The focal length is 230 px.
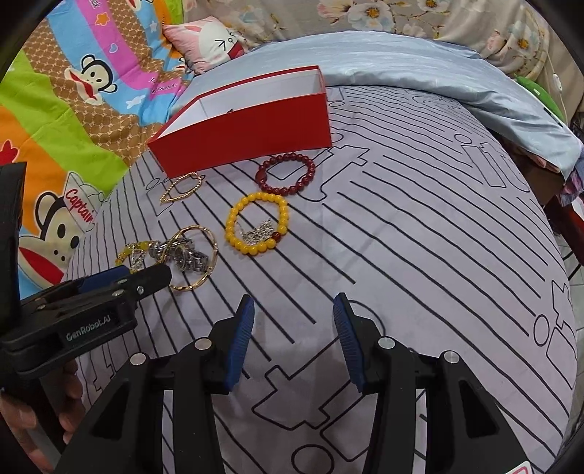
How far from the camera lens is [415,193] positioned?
0.17 m

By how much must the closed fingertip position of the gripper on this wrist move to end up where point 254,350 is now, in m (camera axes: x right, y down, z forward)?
(-0.026, 0.031, 0.003)

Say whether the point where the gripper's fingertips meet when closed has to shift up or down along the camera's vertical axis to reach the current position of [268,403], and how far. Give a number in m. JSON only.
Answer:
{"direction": "down", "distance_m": 0.058}

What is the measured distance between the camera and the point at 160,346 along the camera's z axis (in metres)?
0.14

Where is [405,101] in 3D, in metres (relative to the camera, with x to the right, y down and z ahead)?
(0.184, -0.236, 0.282)

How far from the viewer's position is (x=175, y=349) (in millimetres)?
140

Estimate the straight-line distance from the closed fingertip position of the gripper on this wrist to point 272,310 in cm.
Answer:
2.4

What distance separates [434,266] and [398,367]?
0.10 meters

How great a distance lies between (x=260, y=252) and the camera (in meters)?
0.18

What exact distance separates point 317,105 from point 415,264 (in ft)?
0.56

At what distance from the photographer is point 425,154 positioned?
199mm

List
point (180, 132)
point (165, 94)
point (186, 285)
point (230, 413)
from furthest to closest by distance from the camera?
point (165, 94), point (180, 132), point (186, 285), point (230, 413)

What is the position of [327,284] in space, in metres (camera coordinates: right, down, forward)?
(0.023, 0.026, 0.149)

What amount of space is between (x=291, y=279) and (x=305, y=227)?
4.6 cm

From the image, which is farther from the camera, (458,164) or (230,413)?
(458,164)

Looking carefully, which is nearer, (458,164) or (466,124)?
(458,164)

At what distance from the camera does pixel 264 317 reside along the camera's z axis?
14.5 centimetres

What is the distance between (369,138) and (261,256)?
18.4cm

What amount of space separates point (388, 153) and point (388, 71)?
10.60 inches

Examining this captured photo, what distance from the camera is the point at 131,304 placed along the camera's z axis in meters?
0.09

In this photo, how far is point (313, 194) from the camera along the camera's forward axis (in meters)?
0.20

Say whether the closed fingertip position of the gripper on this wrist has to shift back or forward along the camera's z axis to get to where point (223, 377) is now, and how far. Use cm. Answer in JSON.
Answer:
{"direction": "back", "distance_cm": 6.6}

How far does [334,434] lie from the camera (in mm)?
93

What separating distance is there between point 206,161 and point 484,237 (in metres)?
0.30

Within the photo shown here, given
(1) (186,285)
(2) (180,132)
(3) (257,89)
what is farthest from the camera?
(3) (257,89)

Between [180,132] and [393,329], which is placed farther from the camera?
[180,132]

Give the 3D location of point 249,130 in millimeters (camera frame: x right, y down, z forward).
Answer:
(-47, -123, 217)
